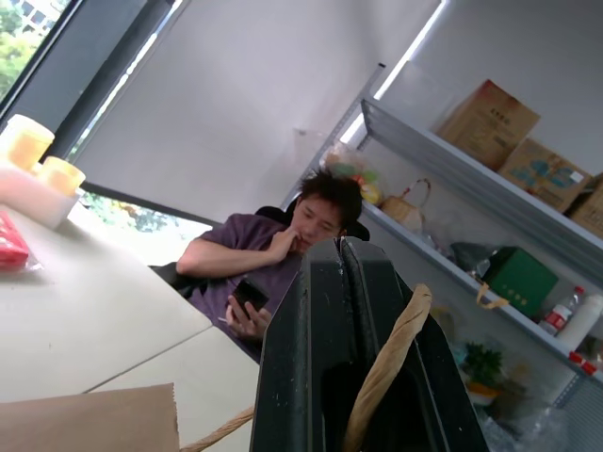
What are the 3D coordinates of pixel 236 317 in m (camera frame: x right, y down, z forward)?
(-0.159, 0.227, 0.918)

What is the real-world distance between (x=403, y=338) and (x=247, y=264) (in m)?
1.019

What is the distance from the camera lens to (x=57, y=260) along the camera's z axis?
0.526 metres

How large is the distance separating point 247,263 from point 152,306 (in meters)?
0.479

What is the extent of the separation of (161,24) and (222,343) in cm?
78.6

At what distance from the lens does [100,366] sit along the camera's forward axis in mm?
405

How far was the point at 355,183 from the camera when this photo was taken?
1118mm

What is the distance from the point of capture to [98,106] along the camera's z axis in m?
0.911

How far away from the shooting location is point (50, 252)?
0.532m

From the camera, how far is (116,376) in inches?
16.26

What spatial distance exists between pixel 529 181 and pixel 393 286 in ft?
5.263

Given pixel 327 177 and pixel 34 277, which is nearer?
pixel 34 277

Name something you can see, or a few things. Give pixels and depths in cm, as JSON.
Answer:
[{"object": "twine handle", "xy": [382, 372], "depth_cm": 5.5}]

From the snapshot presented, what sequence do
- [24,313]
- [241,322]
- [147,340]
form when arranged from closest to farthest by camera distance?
[24,313]
[147,340]
[241,322]

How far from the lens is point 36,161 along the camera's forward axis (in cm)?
58.1

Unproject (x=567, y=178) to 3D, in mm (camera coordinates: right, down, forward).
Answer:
(1004, -180, 1379)

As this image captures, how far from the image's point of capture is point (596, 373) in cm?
132.5

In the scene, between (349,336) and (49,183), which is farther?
(49,183)
